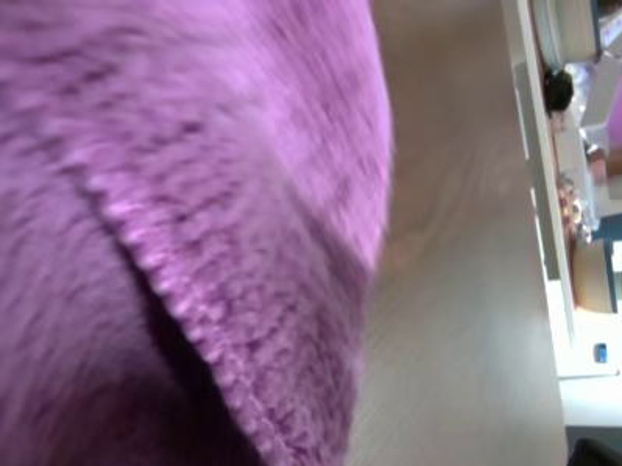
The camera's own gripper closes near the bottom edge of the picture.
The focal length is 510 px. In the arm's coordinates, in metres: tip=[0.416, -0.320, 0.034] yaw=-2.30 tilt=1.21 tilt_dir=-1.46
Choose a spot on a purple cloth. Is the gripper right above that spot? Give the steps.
Purple cloth: pixel (108, 158)
Spot straight below the gripper: (167, 455)
Offset right in the image ≈ -0.028 m
Offset up in the image ≈ 0.060 m
Image right, in the arm's axes = (cos(yaw), sin(yaw)) = (cos(-2.30), sin(-2.30)) = (-0.666, -0.746)
Image up, in the arm's axes = (-sin(yaw), cos(yaw)) = (0.746, -0.666)
Move = offset right × image right + offset up × image up = -0.028 × (-0.666, -0.746) + 0.060 × (0.746, -0.666) = (0.063, -0.019) m
Target = tip + move = (0.416, -0.320) + (0.063, -0.019) = (0.479, -0.339) m
Length of the move = √(0.063² + (-0.019)²) = 0.066 m
Lined up (within 0.02 m)? 0.066 ≥ 0.02, so no
